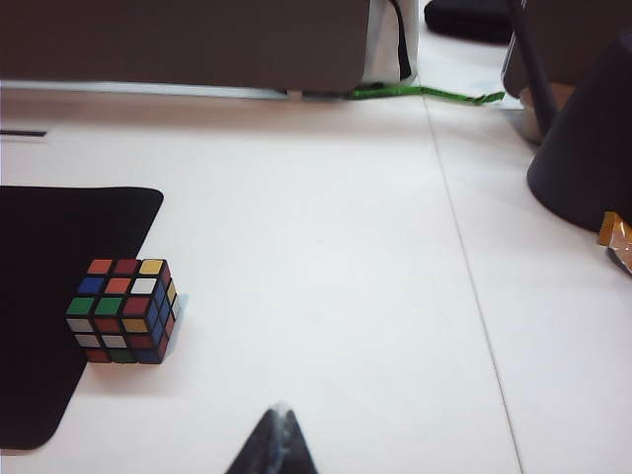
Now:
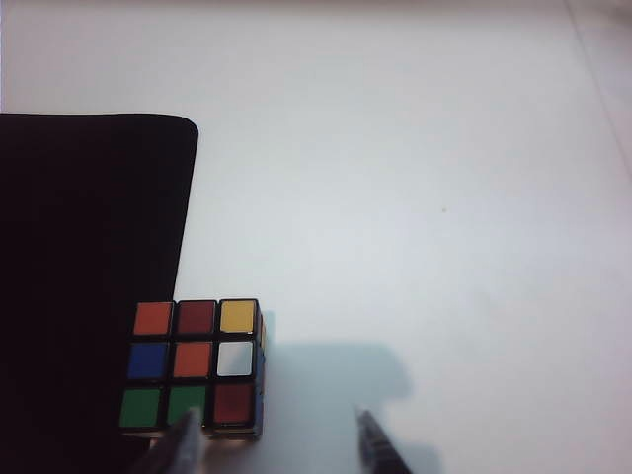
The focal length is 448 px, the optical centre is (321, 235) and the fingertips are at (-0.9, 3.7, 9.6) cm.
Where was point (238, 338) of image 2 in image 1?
[148, 276]
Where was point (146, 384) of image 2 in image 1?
[87, 296]
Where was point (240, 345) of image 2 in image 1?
[149, 280]
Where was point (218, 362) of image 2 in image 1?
[133, 287]
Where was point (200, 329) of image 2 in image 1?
[127, 271]
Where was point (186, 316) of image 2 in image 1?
[120, 265]
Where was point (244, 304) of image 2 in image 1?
[156, 261]
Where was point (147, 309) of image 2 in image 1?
[98, 261]
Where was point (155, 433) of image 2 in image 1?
[86, 319]
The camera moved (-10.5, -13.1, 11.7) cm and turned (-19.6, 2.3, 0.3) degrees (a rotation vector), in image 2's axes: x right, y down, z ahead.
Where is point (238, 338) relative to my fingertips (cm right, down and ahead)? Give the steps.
Match in image 1: (148, 276)
Lens distortion: small
Without the rotation = (148, 276) rotated by (19.6, -2.3, -0.3) degrees = (121, 121)
Parallax in y = 121 - 338 = -217 px
Pixels from centre = 121 - 235 = -114 px
Depth = (focal length * move down - pixels from centre * move ahead) / parallax = (448 * (-13.1) - (-114) * 11.7) / (-217) = (-5868.8 - (-1333.8)) / (-217) = -4535 / (-217) = 20.9 cm
Right of the camera = (x - centre x) * depth / focal length = (238 - 321) * 20.9 / 448 = -3.9 cm
Down from the camera = (y - centre y) * depth / focal length = (338 - 235) * 20.9 / 448 = 4.8 cm
From the fingertips = (right, down, depth) - fingertips = (-3.9, 4.8, 20.9) - (-0.9, 3.7, 9.6) = (-3.0, 1.1, 11.3) cm
Between the fingers? no
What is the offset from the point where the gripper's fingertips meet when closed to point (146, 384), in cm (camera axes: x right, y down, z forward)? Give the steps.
Match in image 1: (87, 296)
Lens distortion: small
Without the rotation = (87, 296) rotated by (19.6, -2.3, -0.3) degrees = (60, 142)
Parallax in y = 142 - 384 = -242 px
Pixels from centre = 142 - 235 = -93 px
Depth = (focal length * move down - pixels from centre * move ahead) / parallax = (448 * (-13.1) - (-93) * 11.7) / (-242) = (-5868.8 - (-1088.1)) / (-242) = -4780.7 / (-242) = 19.8 cm
Right of the camera = (x - centre x) * depth / focal length = (146 - 321) * 19.8 / 448 = -7.7 cm
Down from the camera = (y - centre y) * depth / focal length = (384 - 235) * 19.8 / 448 = 6.6 cm
From the fingertips = (right, down, depth) - fingertips = (-7.7, 6.6, 19.8) - (-0.9, 3.7, 9.6) = (-6.8, 2.9, 10.2) cm
Between the fingers? no
